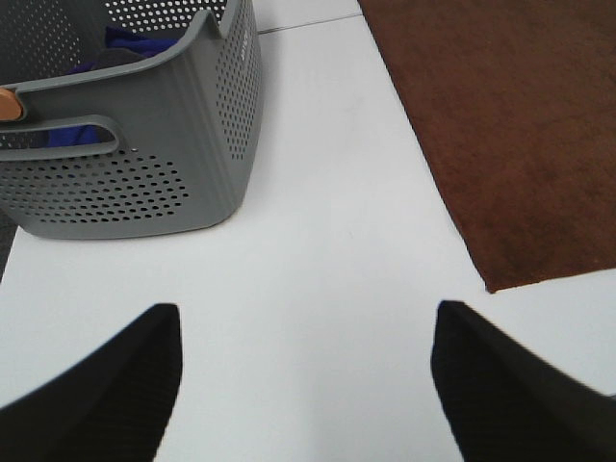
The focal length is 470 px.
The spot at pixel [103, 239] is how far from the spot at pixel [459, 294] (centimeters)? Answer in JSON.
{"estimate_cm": 34.1}
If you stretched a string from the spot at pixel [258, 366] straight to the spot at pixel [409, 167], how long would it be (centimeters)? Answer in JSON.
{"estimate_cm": 24.9}
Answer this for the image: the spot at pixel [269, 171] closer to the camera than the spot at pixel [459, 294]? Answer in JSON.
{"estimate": false}
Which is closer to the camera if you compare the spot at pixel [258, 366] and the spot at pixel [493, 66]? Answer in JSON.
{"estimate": "spot at pixel [258, 366]"}
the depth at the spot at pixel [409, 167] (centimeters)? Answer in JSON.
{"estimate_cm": 49.0}
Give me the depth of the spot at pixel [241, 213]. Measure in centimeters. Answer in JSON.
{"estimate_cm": 47.8}
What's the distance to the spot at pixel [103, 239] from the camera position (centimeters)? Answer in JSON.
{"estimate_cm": 47.7}
